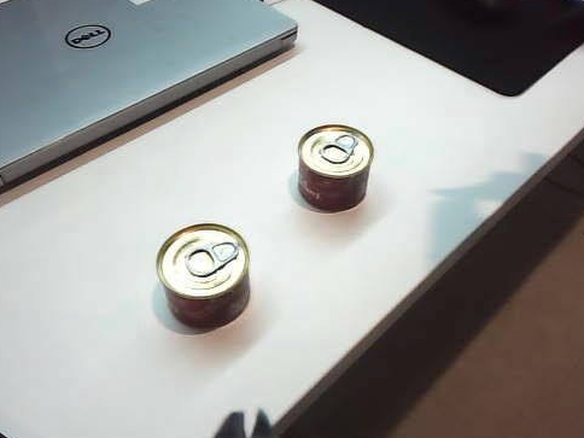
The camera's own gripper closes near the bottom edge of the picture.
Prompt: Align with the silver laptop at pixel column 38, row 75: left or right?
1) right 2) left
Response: 2)

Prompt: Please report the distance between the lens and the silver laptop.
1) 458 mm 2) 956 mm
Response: 1)

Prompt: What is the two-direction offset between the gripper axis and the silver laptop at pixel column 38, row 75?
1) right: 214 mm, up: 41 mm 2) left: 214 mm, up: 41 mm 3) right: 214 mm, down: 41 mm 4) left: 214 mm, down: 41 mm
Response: 4)

